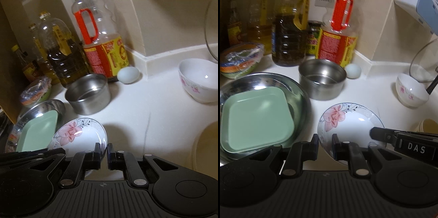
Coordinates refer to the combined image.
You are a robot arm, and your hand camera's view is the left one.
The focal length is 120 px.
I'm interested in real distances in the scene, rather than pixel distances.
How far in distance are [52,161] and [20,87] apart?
1.677 feet

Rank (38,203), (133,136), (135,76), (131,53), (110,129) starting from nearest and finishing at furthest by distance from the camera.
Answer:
(38,203) < (133,136) < (110,129) < (135,76) < (131,53)

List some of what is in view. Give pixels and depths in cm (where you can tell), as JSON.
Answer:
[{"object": "white floral bowl", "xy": [204, 83]}, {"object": "small steel pot", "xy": [88, 94]}, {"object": "pink flower", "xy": [69, 133], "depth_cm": 18.2}, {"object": "green square plate", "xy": [38, 134], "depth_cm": 29.8}, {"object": "large steel basin", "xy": [43, 107], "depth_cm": 34.3}, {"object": "egg", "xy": [128, 74], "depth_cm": 31.9}]

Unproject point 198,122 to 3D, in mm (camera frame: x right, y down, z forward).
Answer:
(171, 23, 193)

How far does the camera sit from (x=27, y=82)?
1.636ft

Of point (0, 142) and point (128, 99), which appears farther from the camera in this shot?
point (0, 142)

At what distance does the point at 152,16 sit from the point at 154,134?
27.5cm

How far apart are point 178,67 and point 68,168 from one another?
25.9 cm

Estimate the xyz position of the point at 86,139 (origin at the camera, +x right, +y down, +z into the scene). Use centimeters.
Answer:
(-3.2, 4.3, 17.4)

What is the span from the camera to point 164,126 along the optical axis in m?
0.213

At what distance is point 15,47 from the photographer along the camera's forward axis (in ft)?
1.220

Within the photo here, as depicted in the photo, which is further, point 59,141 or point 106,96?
point 106,96

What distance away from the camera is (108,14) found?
0.280m

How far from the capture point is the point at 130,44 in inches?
14.18

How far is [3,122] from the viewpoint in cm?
41.5

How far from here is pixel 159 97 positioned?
269 millimetres

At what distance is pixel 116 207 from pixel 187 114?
234mm

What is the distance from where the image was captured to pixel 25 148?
0.272 meters
